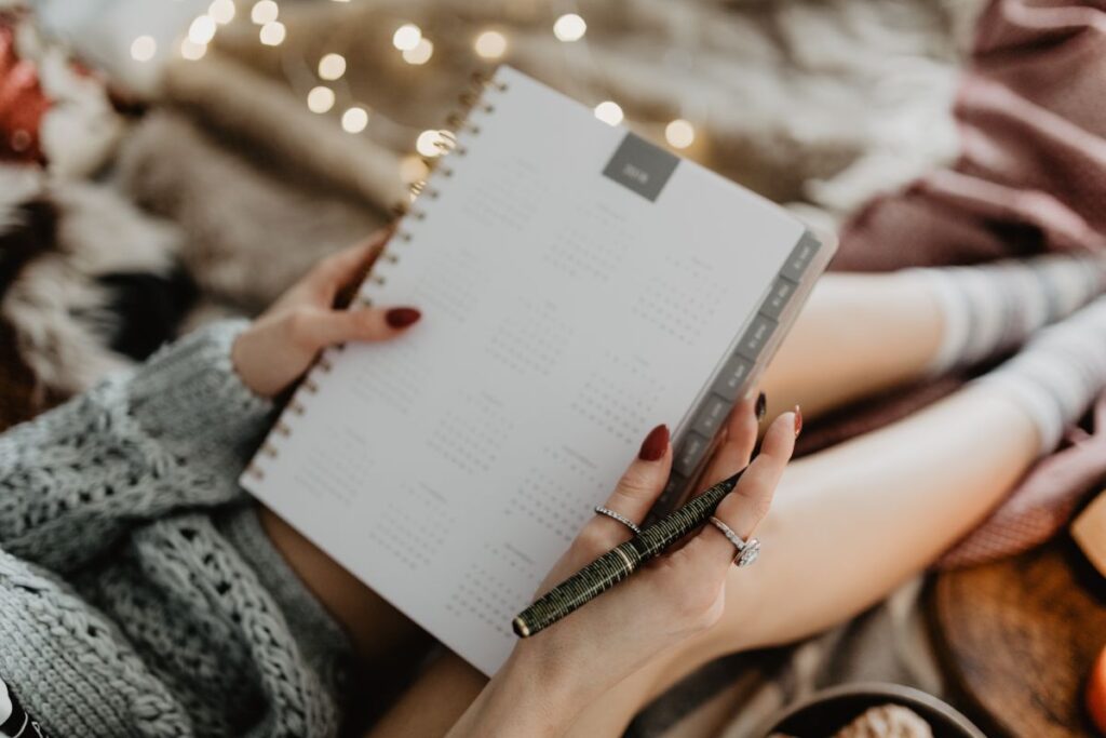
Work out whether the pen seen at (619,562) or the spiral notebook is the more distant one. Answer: the spiral notebook
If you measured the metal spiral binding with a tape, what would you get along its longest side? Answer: 20.2 cm
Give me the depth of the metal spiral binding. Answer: 51.4 cm
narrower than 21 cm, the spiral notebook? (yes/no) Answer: yes
